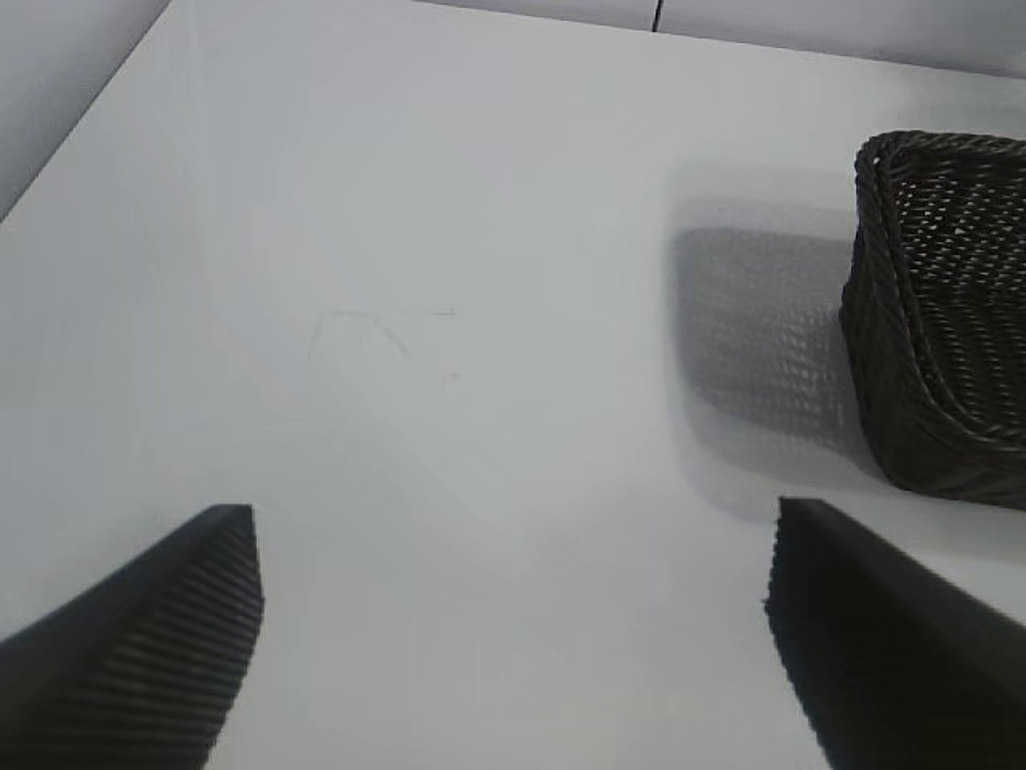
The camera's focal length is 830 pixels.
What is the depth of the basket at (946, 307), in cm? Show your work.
True size ≈ 19.5 cm
Opposite edges: (932, 133), (932, 496)
Size in the image = 496 - 133 = 363 px
Depth = focal length · true size / size in the image = 830 · 19.5 / 363 = 44.6 cm
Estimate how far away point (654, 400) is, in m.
0.433
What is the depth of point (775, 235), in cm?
51.6
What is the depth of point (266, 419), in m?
0.403
